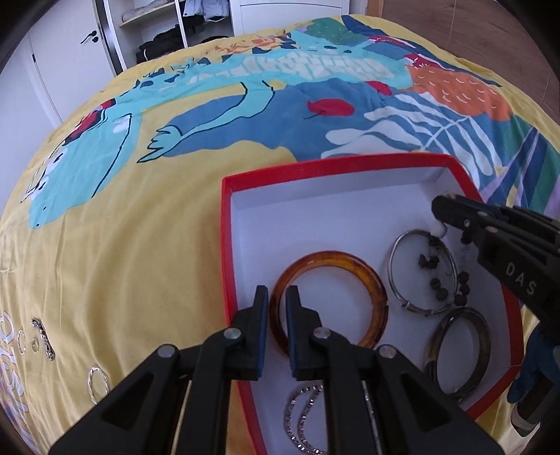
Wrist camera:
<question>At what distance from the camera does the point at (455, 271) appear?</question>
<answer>126 mm</answer>
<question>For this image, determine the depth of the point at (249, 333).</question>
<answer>79 mm</answer>
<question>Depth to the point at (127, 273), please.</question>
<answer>140 mm</answer>
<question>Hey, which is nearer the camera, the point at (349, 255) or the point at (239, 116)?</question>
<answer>the point at (349, 255)</answer>
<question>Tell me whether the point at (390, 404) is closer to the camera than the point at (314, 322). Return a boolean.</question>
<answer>true</answer>
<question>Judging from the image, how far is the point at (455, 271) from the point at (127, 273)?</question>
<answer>263 mm</answer>
